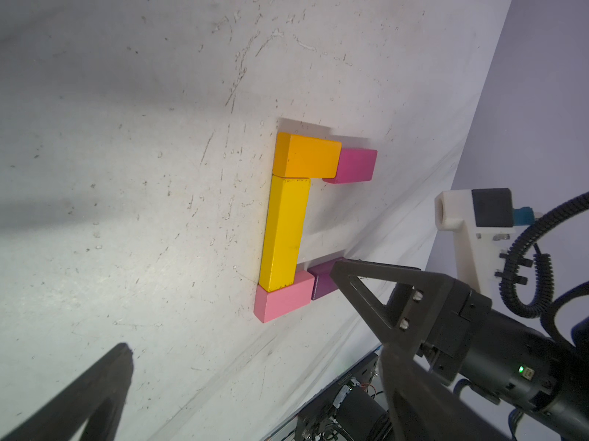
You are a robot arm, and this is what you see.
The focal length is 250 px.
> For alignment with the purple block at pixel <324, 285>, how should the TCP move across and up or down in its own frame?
right: 0.069 m and down: 0.089 m
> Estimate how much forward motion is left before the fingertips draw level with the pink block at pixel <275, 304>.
about 0.100 m
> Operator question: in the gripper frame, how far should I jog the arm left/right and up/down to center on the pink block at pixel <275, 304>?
right: 0.015 m and down: 0.074 m
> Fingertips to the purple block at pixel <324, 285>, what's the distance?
about 0.179 m
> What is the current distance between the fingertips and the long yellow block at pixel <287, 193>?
about 0.117 m
